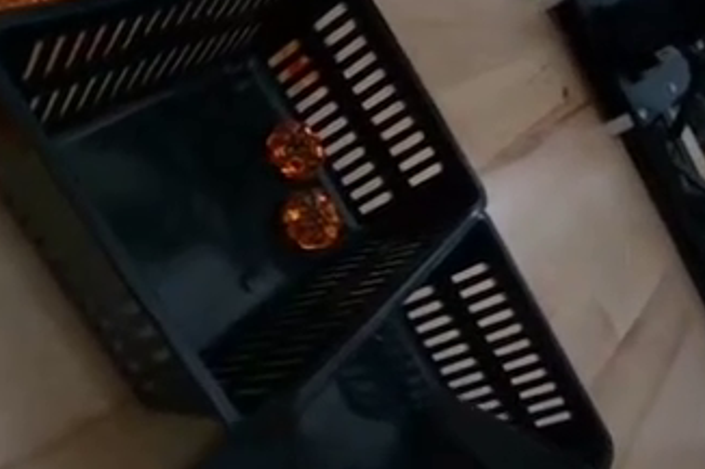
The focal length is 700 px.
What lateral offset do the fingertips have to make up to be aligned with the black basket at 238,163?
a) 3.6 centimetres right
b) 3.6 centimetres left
b)
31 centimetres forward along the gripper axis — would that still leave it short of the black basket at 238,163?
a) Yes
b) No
b)
